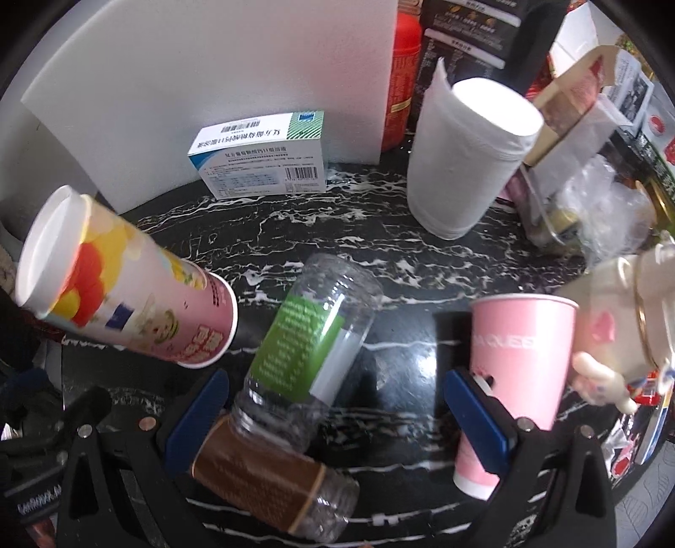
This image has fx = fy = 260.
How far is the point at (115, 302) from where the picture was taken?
90 mm
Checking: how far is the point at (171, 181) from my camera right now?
247 mm
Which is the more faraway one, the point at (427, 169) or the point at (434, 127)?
the point at (427, 169)
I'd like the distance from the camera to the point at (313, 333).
145 mm
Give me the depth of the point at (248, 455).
131 mm
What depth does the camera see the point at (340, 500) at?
122 mm
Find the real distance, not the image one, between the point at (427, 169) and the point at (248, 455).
239 mm
